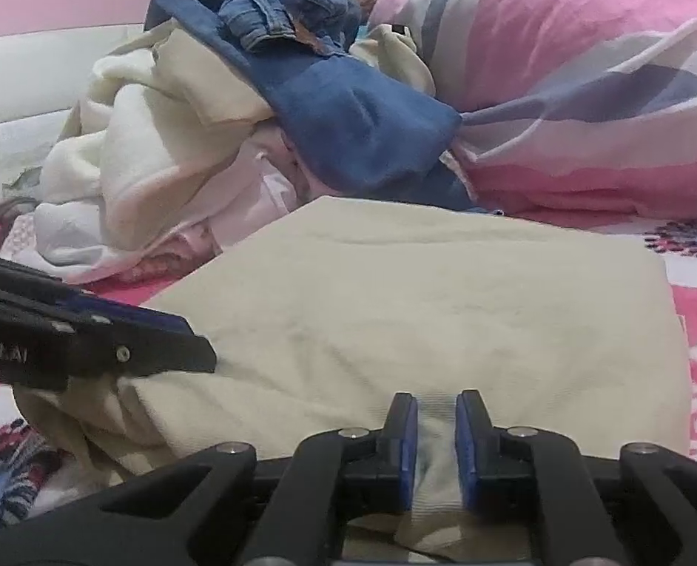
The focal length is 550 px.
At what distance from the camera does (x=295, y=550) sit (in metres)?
0.063

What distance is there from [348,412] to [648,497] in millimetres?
95

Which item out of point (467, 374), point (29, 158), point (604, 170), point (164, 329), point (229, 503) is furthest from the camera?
point (29, 158)

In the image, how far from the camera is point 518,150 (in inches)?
19.18

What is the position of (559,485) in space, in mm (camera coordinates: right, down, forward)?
(31, 30, 74)

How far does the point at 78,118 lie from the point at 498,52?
1.575ft

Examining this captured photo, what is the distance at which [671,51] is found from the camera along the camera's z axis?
0.383 metres

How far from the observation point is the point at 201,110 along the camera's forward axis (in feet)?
1.438

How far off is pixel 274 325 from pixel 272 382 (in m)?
0.036

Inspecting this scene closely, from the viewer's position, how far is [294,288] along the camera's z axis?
0.227 metres

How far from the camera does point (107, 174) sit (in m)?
0.467

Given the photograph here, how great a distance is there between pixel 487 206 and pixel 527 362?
426mm

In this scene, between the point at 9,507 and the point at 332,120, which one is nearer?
the point at 9,507

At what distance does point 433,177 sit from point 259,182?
17.1 centimetres

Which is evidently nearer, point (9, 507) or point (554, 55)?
point (9, 507)

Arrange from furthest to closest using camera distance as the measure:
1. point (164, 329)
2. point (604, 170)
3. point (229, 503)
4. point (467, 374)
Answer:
point (604, 170), point (164, 329), point (467, 374), point (229, 503)

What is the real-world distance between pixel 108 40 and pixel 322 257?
1291 millimetres

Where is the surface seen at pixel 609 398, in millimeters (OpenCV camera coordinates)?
(71, 32, 138)

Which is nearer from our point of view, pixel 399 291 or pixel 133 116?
pixel 399 291

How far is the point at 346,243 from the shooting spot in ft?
0.875

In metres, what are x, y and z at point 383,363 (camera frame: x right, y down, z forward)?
(0.010, 0.024, 0.167)

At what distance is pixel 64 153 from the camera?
516mm

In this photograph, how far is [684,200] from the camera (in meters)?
0.428
